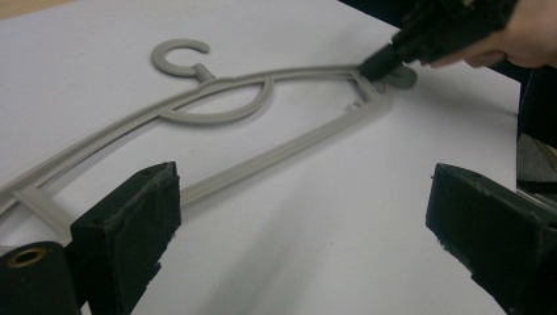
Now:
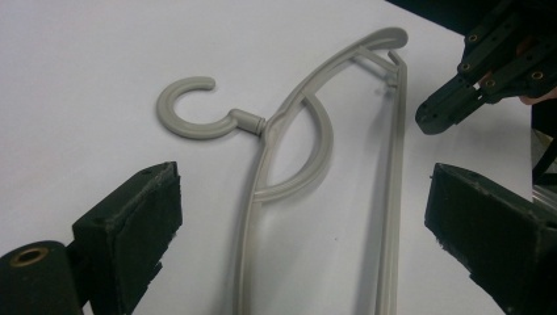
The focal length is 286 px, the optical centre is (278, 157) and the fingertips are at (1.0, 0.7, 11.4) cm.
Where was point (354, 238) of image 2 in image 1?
[347, 241]
